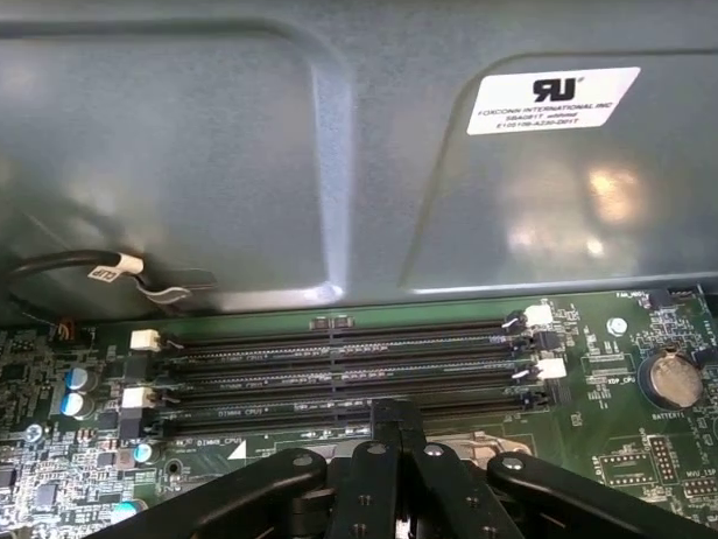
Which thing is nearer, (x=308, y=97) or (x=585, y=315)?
(x=308, y=97)

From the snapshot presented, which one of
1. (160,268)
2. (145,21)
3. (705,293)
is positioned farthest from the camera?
(705,293)

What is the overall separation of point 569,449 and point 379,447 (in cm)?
9.5

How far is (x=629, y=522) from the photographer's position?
8.1cm

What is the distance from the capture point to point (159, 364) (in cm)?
16.5

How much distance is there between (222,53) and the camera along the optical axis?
3.08 inches

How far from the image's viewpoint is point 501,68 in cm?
8.2

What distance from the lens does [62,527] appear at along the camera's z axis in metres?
0.154

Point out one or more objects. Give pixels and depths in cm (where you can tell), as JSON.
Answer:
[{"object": "coin battery", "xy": [667, 376], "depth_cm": 17.6}, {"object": "grey case wall", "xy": [217, 145], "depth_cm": 10.1}, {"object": "black cable", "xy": [55, 266]}, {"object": "white sticker", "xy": [553, 99], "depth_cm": 9.1}]

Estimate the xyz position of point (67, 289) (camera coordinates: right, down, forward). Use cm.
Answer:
(-9.6, 0.7, 15.0)

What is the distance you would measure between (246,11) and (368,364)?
13.5 centimetres

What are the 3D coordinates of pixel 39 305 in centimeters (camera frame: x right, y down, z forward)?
(-10.8, 1.2, 15.4)

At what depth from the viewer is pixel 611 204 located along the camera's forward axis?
0.436ft

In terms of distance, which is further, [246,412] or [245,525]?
[246,412]

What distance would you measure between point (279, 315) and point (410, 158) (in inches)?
4.03

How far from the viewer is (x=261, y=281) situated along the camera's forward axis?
0.172 meters

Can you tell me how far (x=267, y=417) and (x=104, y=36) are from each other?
134mm

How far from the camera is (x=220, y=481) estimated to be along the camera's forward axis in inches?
3.73
